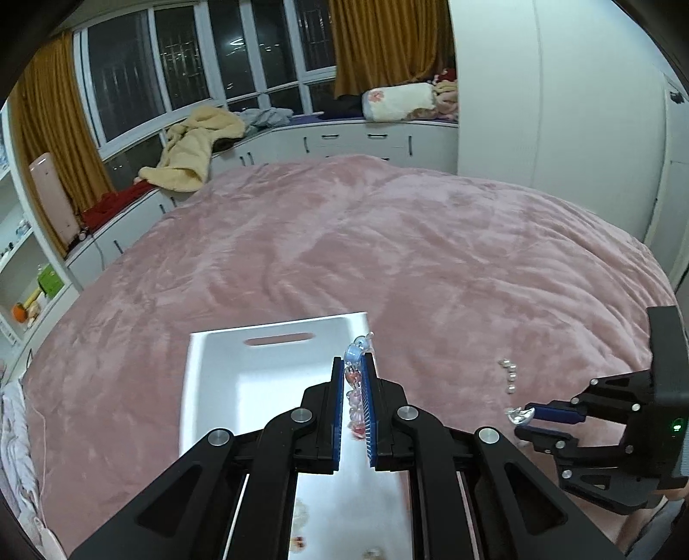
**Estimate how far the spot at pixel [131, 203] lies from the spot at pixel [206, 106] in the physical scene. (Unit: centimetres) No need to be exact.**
Straight line: 105 centimetres.

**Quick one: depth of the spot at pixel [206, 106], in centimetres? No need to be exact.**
Estimated at 144 centimetres.

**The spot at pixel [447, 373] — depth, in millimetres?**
308 millimetres from the camera.

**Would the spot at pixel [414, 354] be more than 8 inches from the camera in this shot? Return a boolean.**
True

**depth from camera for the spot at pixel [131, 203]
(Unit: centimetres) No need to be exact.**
The spot at pixel [131, 203] sits about 104 centimetres away.

